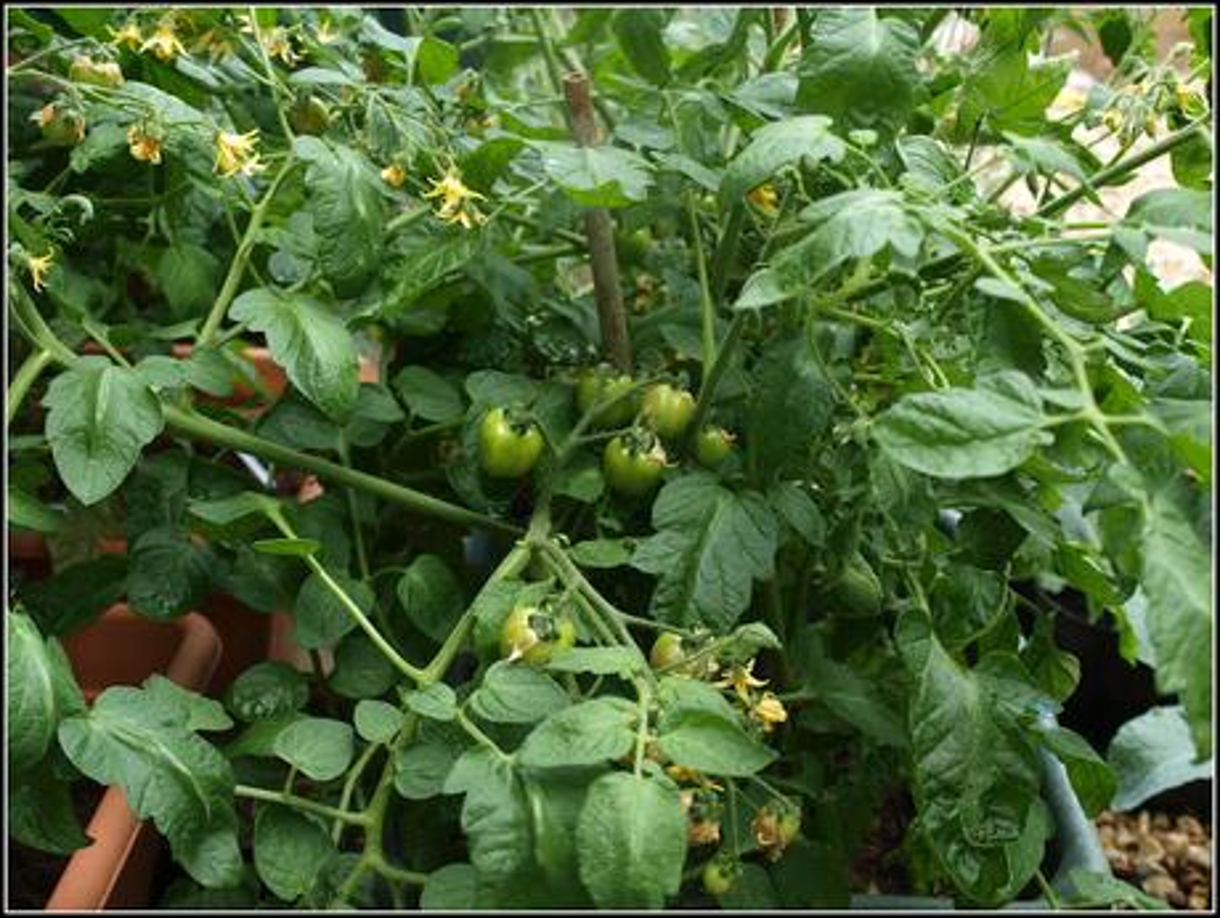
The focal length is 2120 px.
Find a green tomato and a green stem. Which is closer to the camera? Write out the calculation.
Green tomato: at (534, 635), depth ≈ 83.3 cm
Green stem: at (327, 470), depth ≈ 97.6 cm
Compare the depths: 83.3 < 97.6
Answer: green tomato
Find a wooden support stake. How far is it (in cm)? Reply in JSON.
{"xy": [600, 234], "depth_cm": 99.7}
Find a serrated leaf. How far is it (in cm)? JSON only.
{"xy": [163, 778], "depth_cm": 81.7}
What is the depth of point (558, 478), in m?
0.97
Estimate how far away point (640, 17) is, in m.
0.99
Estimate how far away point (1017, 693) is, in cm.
85.2
